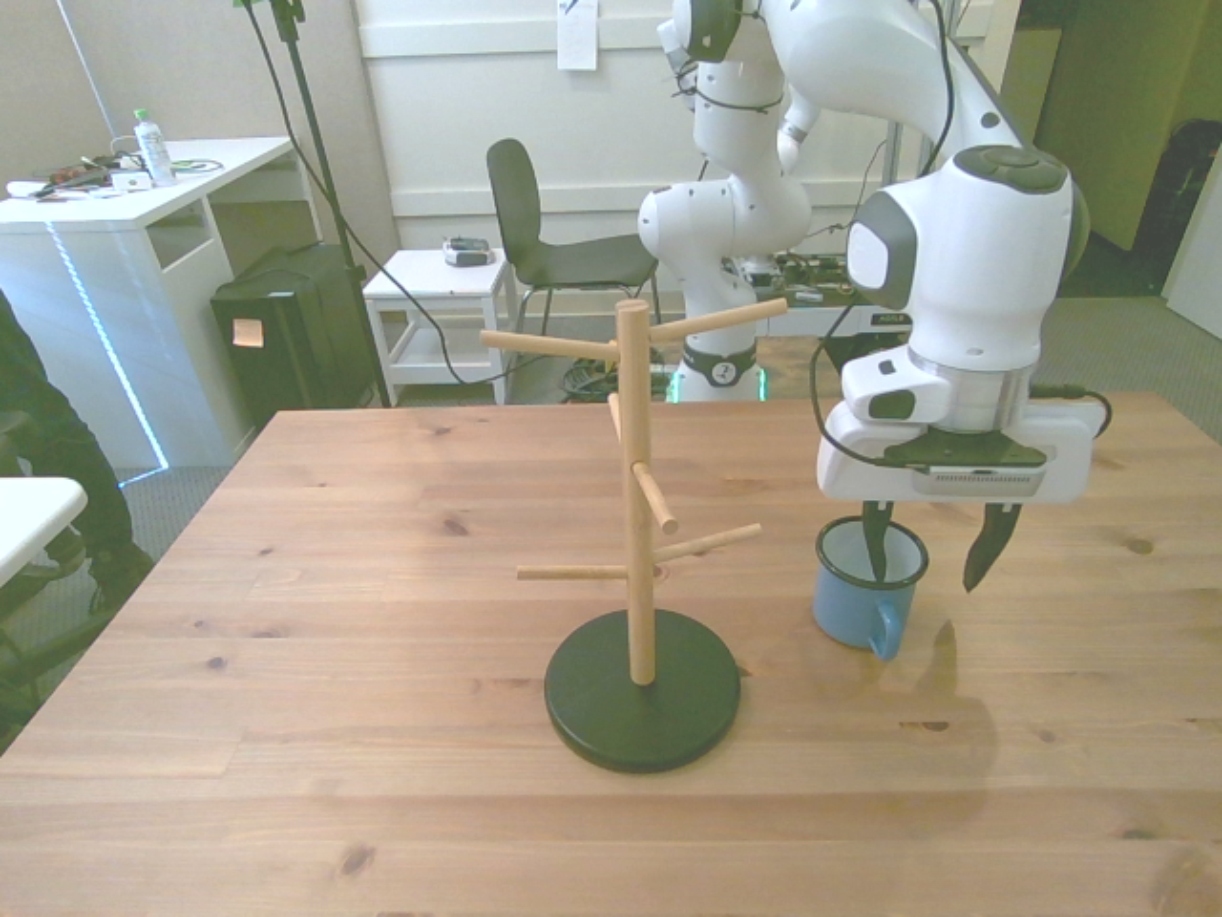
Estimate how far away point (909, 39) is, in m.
0.623
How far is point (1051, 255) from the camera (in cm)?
47.1
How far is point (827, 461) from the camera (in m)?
0.581
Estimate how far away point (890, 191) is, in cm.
56.2
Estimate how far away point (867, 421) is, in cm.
55.5
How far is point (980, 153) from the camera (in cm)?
48.2
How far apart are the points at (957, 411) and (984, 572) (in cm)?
17.6
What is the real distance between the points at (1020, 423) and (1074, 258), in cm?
13.4
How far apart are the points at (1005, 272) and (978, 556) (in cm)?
25.3
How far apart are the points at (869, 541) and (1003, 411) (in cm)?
15.6
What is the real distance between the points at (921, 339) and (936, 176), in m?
0.109
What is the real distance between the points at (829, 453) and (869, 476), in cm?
4.0
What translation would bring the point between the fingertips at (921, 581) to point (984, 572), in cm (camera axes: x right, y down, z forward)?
4.2, -1.2, -2.6
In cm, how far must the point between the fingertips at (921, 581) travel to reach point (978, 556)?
5.4
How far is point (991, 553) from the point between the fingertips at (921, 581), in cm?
6.4
